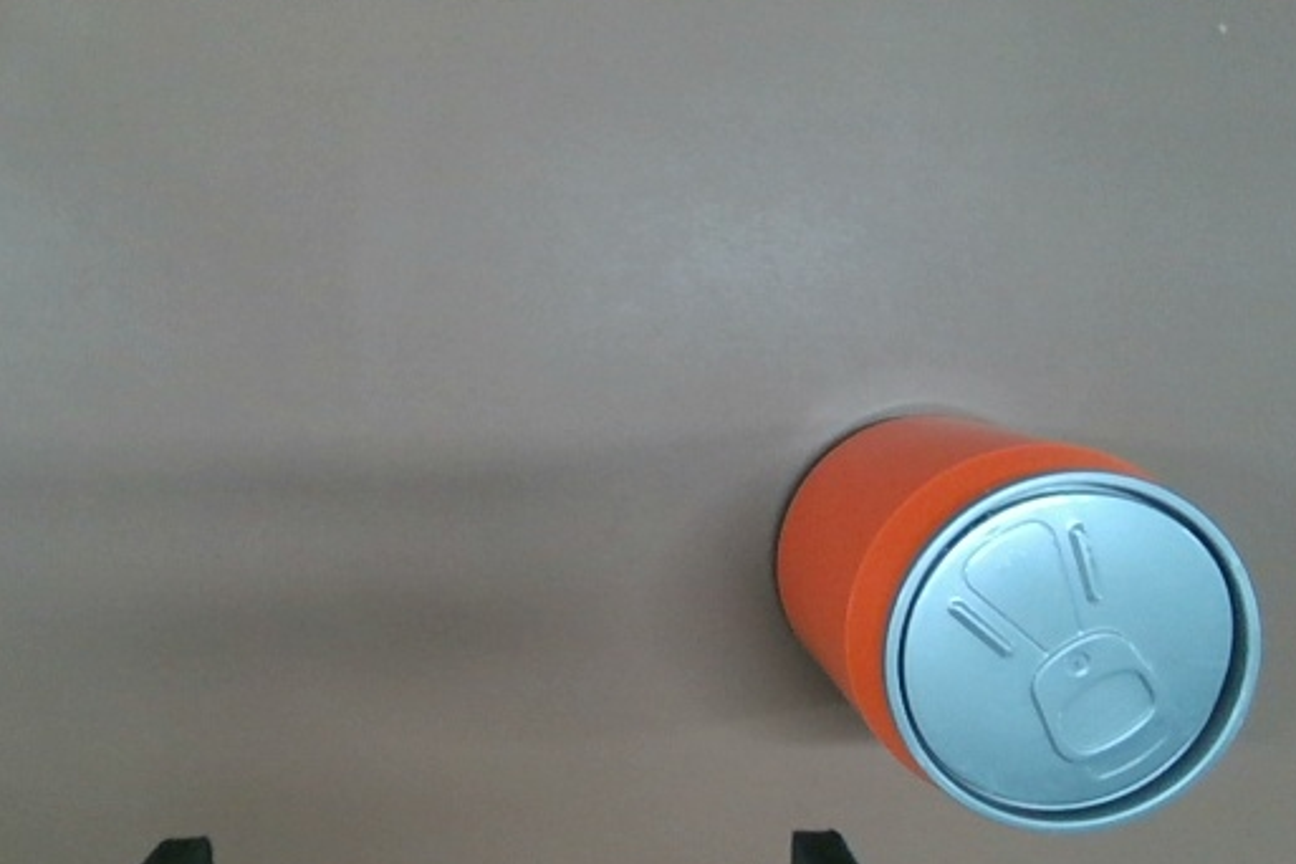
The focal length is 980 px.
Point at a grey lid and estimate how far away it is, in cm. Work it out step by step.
Pixel: (1077, 625)
Edge pixels: (888, 650), (1259, 650)
Size in pixels = 1259 - 888 = 371 px
True size ≈ 16.4 cm
Depth = focal length · true size / size in pixels = 980 · 16.4 / 371 = 43.3 cm
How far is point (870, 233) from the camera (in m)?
0.599
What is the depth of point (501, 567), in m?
0.636
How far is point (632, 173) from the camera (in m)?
0.594
